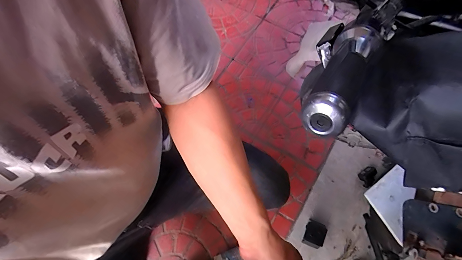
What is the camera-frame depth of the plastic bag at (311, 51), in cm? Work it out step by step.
Edge pixels: (328, 20), (293, 77)
Actual size across the view ≈ 10.8 cm
Size in the image = √((328 - 293)² + (77 - 20)²) = 67 px
Focal length ≈ 240 px
Depth = focal length × actual size / size in the image = 240 × 10.8 / 67 = 38.7 cm
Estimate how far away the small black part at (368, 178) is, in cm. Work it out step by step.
Edge pixels: (359, 179), (376, 169)
Actual size across the view ≈ 6.7 cm
Size in the image = √((376 - 359)² + (179 - 169)²) = 20 px
Depth = focal length × actual size / size in the image = 240 × 6.7 / 20 = 80.4 cm
